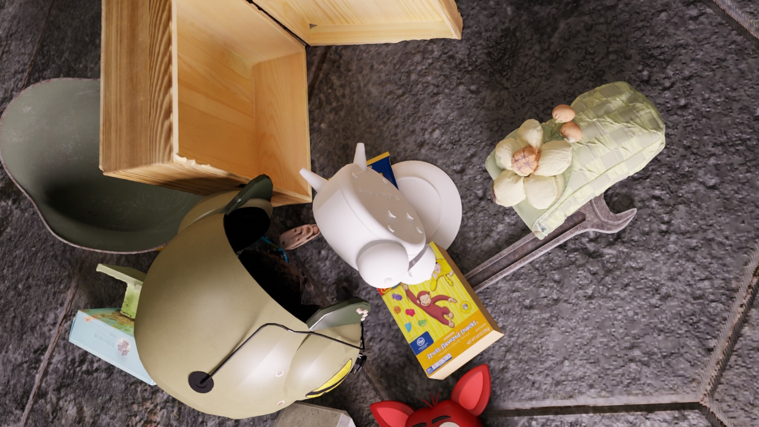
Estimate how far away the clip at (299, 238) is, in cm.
73.9
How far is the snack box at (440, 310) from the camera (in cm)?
62.7
